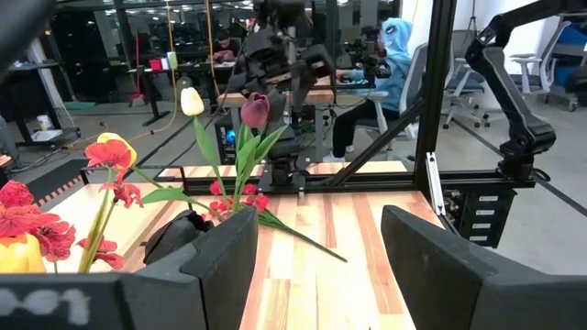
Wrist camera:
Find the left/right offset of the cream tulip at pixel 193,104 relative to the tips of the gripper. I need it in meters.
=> 0.178 to the left
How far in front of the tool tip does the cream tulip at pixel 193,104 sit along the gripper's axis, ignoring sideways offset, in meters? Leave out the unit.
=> 0.389
